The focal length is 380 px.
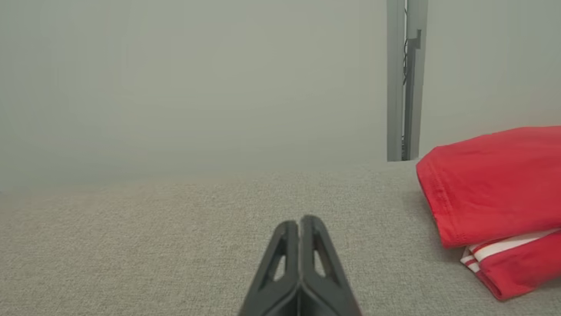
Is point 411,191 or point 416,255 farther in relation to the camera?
point 411,191

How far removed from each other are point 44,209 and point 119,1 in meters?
0.47

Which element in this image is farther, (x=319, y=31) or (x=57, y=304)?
(x=319, y=31)

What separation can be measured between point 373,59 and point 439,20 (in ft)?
0.45

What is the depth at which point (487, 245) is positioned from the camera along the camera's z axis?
0.935 feet

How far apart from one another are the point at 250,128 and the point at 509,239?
2.018 feet

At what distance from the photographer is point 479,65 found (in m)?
0.75

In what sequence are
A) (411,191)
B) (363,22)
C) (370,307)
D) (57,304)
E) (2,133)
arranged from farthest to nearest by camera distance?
(2,133) > (363,22) > (411,191) > (57,304) > (370,307)

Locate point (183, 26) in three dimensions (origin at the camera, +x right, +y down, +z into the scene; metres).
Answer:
(-0.190, -0.257, 0.783)

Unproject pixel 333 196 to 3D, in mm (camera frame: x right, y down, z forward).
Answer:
(61, 44, 429)

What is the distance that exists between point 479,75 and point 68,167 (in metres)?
0.93

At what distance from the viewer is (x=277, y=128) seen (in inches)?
32.66

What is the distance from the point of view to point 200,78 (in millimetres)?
813

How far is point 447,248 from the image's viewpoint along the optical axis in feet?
1.02

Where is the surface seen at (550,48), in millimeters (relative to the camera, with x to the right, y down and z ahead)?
(516, -210, 718)

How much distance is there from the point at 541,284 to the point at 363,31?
59.0cm

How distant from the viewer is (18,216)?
1.557 ft

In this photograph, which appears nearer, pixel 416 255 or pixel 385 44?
pixel 416 255

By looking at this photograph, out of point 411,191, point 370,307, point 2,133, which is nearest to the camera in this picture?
point 370,307

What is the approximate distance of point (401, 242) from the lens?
32.6 centimetres

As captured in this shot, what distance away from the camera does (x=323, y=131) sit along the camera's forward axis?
0.82 metres

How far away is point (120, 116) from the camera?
0.86 meters

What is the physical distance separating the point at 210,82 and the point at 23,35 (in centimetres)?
39.5
